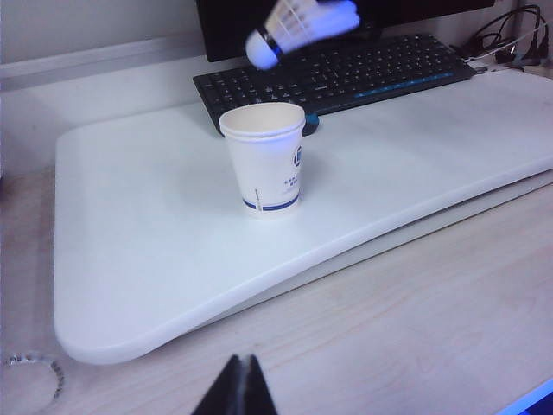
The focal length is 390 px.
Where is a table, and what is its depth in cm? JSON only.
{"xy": [155, 233], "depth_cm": 36.4}
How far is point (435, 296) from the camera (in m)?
0.353
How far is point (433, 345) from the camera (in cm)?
31.2
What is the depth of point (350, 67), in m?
0.633
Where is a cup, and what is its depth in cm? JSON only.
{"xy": [263, 158], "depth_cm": 32.3}
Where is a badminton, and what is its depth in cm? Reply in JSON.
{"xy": [298, 26], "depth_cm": 30.8}
